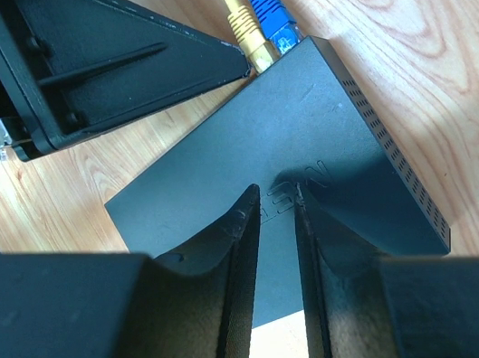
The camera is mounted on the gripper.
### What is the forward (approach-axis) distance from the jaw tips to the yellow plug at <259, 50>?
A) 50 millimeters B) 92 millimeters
A) 50 millimeters

